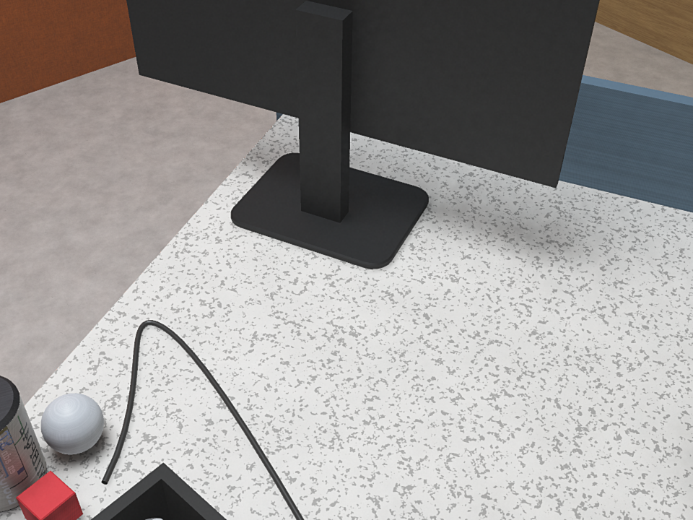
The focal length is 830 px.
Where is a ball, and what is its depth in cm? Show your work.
Position in the image: (72, 423)
Opposite edges: (51, 402), (93, 444)
Size in the image = sqrt((93 - 51)**2 + (444 - 402)**2) = 59 px
Real size ~ 5.5 cm
Distance from the camera = focal length * real size / size in the image = 830 * 5.5 / 59 = 77.4 cm
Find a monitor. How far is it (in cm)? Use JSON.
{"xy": [379, 88], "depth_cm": 92.3}
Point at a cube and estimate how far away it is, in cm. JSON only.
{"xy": [50, 500], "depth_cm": 71.4}
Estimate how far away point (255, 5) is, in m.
0.93
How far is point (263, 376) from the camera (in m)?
0.87
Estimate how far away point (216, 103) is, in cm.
289.7
